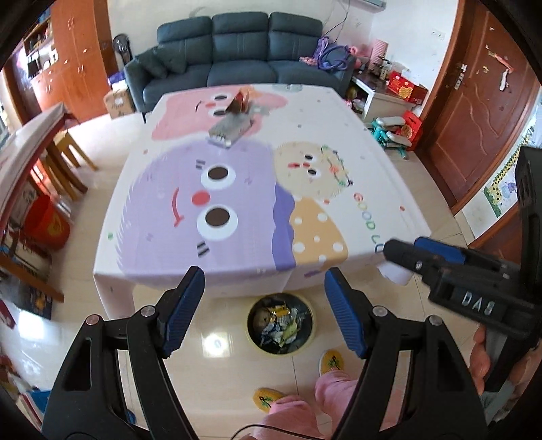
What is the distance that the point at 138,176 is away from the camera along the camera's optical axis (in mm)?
420

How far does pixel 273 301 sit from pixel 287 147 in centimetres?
57.8

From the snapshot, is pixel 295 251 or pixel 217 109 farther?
pixel 217 109

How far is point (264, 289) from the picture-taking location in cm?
42.3

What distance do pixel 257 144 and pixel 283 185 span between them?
15.3cm

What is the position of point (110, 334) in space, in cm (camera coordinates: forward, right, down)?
(6.0, -6.8, 5.3)

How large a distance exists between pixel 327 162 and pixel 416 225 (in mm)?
263

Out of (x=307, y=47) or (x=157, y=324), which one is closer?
(x=157, y=324)

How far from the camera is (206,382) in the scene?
2.147 feet

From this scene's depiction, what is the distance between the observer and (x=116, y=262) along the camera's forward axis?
293 millimetres

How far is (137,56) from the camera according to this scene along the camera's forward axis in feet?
3.899

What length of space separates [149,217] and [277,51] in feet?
7.539

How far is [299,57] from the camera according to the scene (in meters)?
1.827

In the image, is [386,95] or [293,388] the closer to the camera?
[293,388]

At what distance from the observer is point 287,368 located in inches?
28.42

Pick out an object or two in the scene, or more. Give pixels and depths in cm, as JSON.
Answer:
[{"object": "round trash bin", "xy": [280, 325], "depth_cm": 72.7}, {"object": "table", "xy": [389, 176], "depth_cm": 47.4}, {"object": "dark sofa", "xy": [236, 47], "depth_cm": 169.2}]

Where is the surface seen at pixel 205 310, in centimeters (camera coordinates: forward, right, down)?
(85.7, -27.9, 44.3)

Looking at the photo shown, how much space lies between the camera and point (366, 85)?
1539 millimetres
